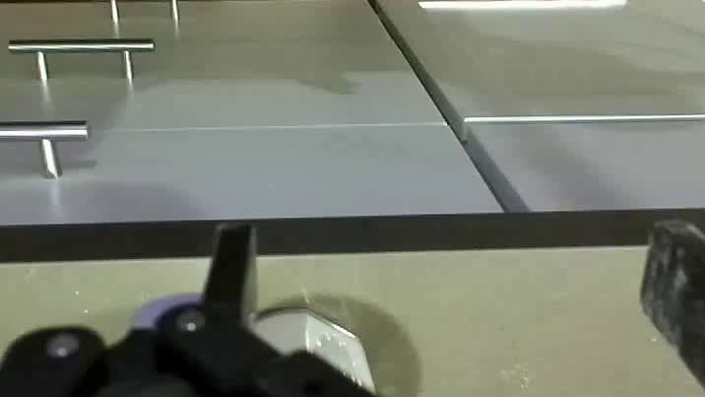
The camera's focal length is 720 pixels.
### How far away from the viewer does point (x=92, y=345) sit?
108 millimetres

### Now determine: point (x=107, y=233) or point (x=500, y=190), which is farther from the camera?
Point (x=500, y=190)

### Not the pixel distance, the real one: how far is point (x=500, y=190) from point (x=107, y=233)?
231 millimetres

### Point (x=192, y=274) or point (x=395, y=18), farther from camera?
Point (x=395, y=18)

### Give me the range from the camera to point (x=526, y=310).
357 millimetres

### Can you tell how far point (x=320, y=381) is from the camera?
93 millimetres

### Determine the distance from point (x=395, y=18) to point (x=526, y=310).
565 millimetres

